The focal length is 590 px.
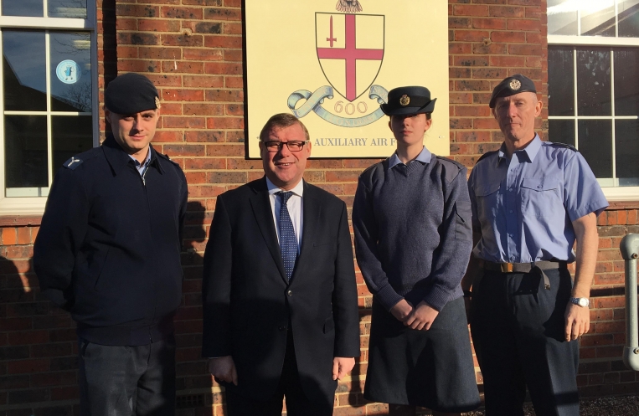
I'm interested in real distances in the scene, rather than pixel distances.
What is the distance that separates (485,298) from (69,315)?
101 inches

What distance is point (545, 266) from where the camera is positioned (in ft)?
9.25

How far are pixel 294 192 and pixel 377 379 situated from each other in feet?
3.29

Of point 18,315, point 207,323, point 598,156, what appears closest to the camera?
point 207,323

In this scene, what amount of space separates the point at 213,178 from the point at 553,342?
2.27 metres

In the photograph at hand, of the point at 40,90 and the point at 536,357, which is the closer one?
the point at 536,357

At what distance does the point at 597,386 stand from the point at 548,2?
9.82 feet

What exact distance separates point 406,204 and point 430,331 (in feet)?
2.00

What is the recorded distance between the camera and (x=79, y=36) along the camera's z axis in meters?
3.96

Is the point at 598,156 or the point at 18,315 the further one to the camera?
the point at 598,156

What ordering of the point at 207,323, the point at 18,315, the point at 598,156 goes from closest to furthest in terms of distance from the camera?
the point at 207,323 → the point at 18,315 → the point at 598,156

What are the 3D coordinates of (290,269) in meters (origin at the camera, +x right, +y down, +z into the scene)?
(-0.13, 0.27, 2.61)

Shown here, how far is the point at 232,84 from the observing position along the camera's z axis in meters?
3.90

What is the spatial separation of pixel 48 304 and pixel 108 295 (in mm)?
1573

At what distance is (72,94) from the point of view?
3961mm

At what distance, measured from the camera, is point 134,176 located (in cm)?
255

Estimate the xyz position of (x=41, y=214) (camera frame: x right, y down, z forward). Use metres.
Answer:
(-1.80, 0.04, 3.78)

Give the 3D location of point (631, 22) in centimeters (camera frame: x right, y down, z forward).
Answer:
(252, -151, 475)

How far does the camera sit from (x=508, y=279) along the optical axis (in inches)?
112

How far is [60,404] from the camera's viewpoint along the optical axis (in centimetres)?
377

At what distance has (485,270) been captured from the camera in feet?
9.83

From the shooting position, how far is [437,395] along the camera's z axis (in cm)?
275

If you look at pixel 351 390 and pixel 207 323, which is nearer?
pixel 207 323
